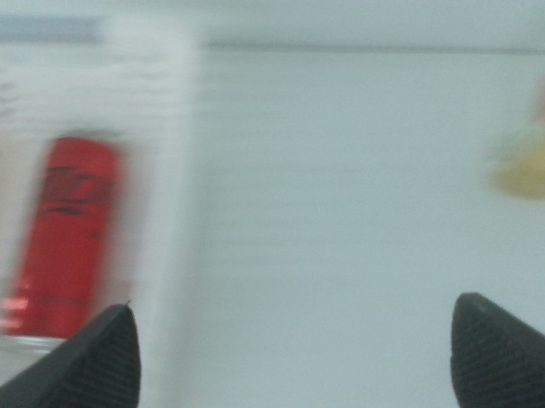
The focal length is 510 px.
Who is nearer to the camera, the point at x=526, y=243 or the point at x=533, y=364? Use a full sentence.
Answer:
In this photo, of the point at x=526, y=243 and the point at x=533, y=364, the one closer to the camera is the point at x=533, y=364.
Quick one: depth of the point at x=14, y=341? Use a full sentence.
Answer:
The camera is separated from the point at x=14, y=341 by 36.7 cm.
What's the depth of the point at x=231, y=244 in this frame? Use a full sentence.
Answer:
The depth of the point at x=231, y=244 is 39.7 cm.
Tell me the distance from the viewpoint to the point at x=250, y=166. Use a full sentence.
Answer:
From the viewpoint of this photo, the point at x=250, y=166 is 42.0 cm away.
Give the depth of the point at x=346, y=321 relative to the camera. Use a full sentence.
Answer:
The point at x=346, y=321 is at a depth of 37.5 cm.
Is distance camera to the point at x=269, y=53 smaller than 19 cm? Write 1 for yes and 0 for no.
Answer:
0
